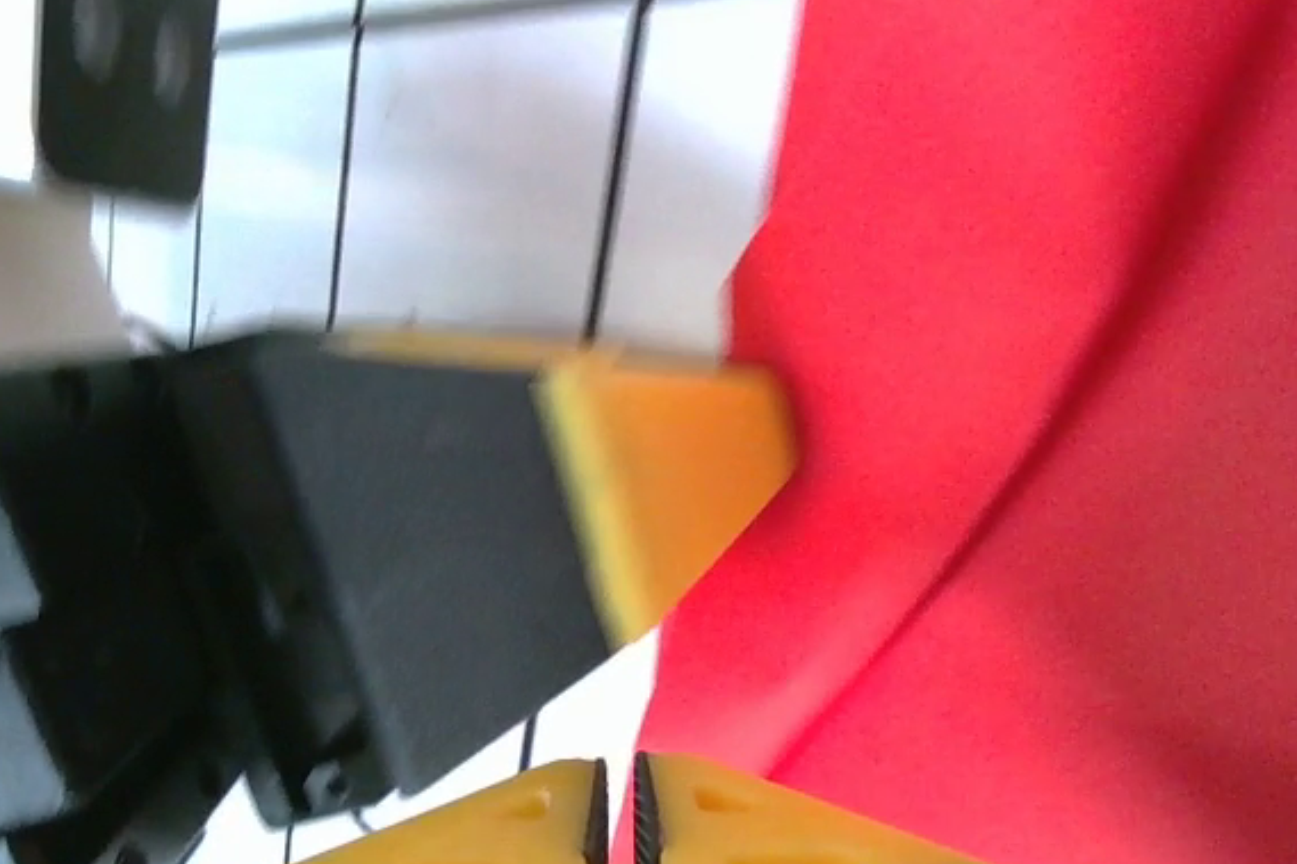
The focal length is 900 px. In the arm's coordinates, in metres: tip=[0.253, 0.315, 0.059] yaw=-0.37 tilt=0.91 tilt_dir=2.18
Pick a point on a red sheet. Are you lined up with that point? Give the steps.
Red sheet: pixel (1022, 625)
Spot straight below the gripper: (874, 710)
Error right in the picture ≈ 0.020 m
Error up in the picture ≈ 0.014 m
Picture right, in the arm's axes = (cos(yaw), sin(yaw)) = (cos(-0.37), sin(-0.37)) = (0.932, -0.362)
Picture up, in the arm's axes = (-sin(yaw), cos(yaw)) = (0.362, 0.932)
Move = error right × picture right + error up × picture up = 0.020 × (0.932, -0.362) + 0.014 × (0.362, 0.932) = (0.024, 0.006) m
New position = tip + move = (0.253, 0.315) + (0.024, 0.006) = (0.277, 0.321) m
Length of the move = √(0.024² + 0.006²) = 0.025 m
Lined up (within 0.02 m)? 0.025 ≥ 0.02, so no
